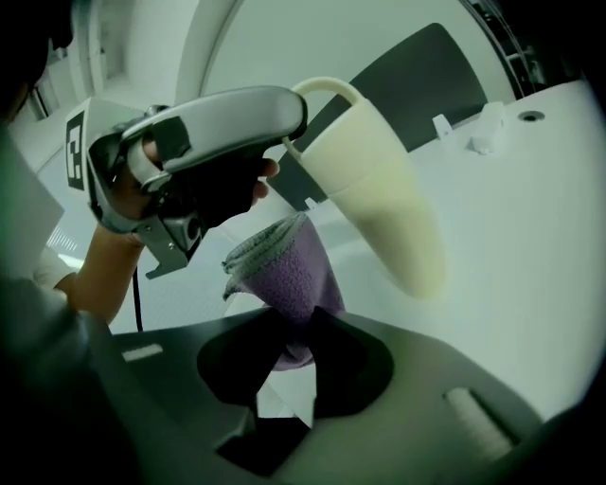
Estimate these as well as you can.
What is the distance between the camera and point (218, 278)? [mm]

749mm

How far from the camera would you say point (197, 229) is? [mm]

116mm

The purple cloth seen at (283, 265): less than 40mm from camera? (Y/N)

N

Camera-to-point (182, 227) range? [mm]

91mm

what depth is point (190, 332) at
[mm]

55mm

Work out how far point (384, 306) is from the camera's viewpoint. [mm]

186mm

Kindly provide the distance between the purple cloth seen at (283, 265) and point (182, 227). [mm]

83mm

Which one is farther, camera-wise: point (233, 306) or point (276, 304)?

point (233, 306)

